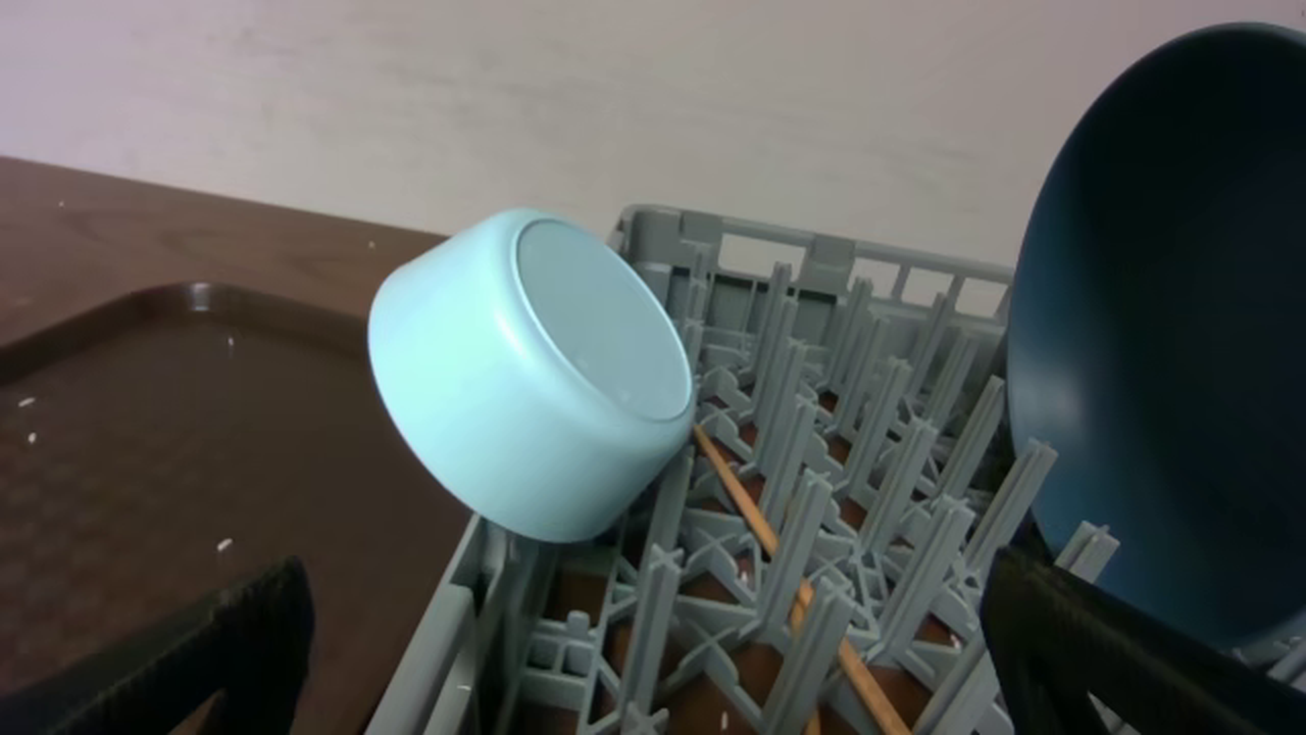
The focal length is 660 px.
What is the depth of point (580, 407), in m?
0.184
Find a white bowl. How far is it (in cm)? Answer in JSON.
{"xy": [523, 344], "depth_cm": 18.2}
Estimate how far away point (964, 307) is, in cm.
48.8
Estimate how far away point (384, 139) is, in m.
0.584
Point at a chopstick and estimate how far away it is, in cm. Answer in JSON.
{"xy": [878, 703], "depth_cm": 23.2}
